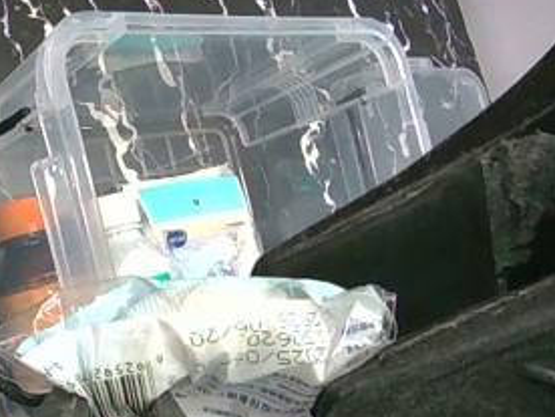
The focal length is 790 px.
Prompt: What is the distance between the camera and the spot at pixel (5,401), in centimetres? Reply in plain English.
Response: Its depth is about 34.9 centimetres.

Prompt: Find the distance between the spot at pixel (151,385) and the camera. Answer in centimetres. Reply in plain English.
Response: Close to 13.0 centimetres.

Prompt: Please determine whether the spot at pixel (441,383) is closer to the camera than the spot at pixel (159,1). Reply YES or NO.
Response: YES

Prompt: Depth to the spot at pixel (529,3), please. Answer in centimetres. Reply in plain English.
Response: Approximately 74.2 centimetres.

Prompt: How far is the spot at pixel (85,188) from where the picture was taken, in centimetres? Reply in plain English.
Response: Somewhere near 26.9 centimetres.

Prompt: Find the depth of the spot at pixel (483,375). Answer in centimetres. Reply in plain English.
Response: It's about 14.3 centimetres away.

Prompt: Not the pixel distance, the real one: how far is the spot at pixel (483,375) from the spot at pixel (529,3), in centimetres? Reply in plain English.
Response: Close to 65.5 centimetres.

